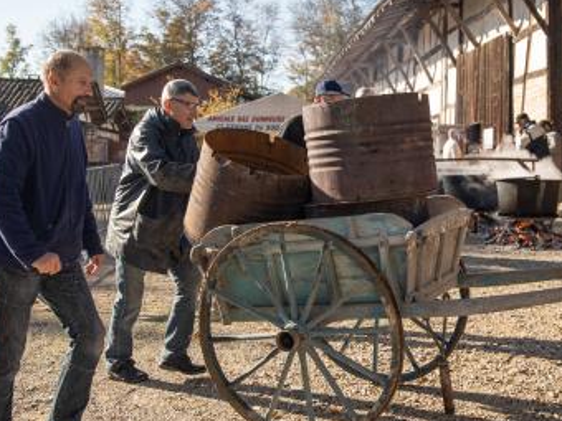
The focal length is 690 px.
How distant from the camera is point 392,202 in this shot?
3.35 m

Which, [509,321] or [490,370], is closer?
[490,370]

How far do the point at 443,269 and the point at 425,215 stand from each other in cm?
31

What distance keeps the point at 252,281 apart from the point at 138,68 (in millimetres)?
47208

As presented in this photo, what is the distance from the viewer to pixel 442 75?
62.1ft

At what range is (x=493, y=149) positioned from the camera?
14785 millimetres

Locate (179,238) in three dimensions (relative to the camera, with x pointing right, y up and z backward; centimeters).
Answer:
(-63, -18, -439)

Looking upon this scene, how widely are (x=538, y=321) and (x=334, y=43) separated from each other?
40.9 meters

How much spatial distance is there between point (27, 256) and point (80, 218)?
0.41 m

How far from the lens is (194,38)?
160 feet

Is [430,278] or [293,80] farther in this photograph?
[293,80]

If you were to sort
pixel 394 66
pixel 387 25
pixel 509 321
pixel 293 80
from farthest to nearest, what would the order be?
pixel 293 80 > pixel 394 66 > pixel 387 25 > pixel 509 321

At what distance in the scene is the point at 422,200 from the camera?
11.5 feet

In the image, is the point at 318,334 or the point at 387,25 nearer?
the point at 318,334

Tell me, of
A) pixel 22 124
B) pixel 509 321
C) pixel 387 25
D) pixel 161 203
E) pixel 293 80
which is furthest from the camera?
pixel 293 80

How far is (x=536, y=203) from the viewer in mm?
9504

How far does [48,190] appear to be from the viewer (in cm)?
312

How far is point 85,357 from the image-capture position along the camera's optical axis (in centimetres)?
326

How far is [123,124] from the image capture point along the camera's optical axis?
109 ft

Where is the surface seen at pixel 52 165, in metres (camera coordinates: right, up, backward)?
(-1.00, 0.20, -3.11)

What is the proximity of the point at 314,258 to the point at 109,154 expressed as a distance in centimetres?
3478

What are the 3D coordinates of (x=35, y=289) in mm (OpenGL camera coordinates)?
(-1087, -352, -3156)

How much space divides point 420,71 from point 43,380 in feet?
60.0
